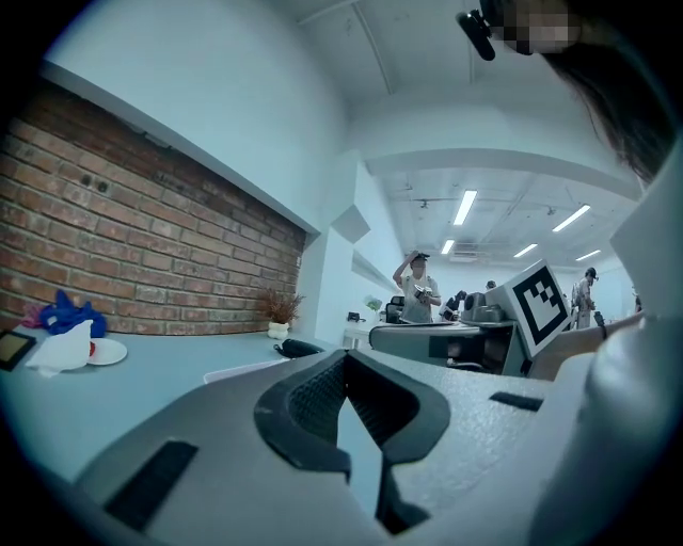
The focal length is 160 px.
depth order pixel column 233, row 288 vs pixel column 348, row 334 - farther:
pixel column 348, row 334
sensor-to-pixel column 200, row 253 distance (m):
0.526
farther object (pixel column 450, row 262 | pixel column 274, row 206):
pixel column 450, row 262
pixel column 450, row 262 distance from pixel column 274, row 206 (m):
5.549
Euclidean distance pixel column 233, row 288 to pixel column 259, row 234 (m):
0.314
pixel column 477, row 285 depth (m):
4.265
